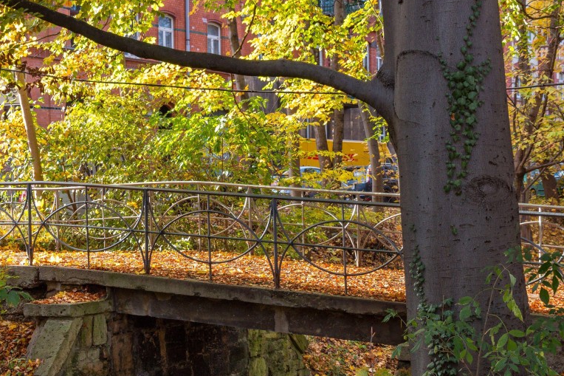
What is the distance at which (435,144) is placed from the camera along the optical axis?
6.49m

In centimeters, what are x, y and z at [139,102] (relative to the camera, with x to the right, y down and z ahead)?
(-261, -156, 1578)

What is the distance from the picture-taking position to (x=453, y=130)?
6.47 meters

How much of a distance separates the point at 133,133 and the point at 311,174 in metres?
3.18

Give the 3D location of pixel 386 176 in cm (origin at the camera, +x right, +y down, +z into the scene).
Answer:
(253, -28, 2117)

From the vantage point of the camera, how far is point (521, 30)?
15255 mm

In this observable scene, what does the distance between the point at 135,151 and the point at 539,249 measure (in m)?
8.42

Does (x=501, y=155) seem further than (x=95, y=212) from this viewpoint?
No

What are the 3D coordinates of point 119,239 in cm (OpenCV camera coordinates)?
(-216, 69, 1140)

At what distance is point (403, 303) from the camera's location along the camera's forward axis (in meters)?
8.62

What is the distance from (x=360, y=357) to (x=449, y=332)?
1238 cm

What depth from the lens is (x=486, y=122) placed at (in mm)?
6524

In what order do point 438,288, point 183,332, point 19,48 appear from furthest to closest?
1. point 183,332
2. point 19,48
3. point 438,288

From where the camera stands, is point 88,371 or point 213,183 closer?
point 88,371

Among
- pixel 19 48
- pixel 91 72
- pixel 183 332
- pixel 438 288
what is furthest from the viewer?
pixel 91 72

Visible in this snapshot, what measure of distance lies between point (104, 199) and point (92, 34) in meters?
5.39

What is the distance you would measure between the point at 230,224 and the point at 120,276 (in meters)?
2.62

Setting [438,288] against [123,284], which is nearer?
[438,288]

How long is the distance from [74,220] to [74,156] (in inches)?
123

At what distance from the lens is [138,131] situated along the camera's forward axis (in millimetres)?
15120

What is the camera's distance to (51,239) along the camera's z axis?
12292 millimetres

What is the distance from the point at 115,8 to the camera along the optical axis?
33.8 ft

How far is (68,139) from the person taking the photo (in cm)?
1544
